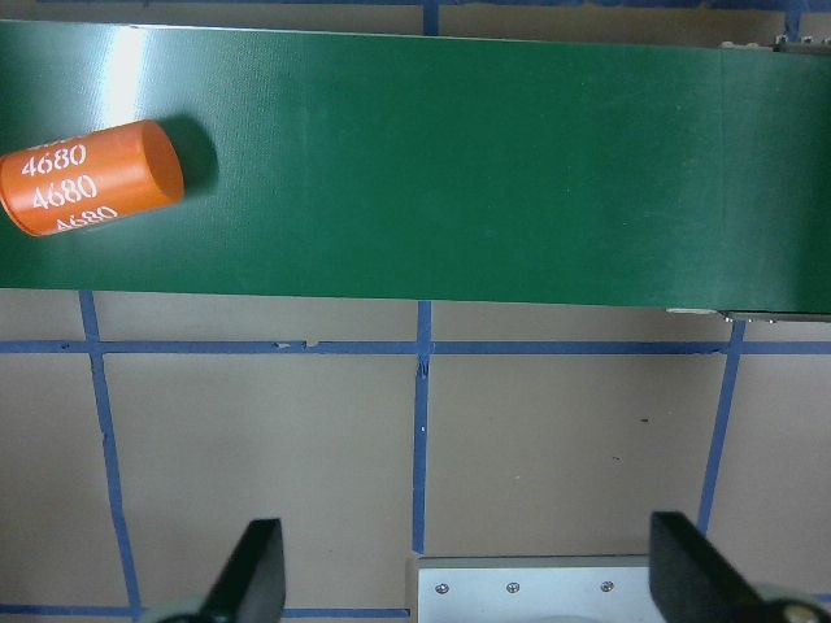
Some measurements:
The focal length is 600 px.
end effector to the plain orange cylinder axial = 0.163 metres
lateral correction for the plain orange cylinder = Left
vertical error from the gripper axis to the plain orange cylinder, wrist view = Up 0.110 metres
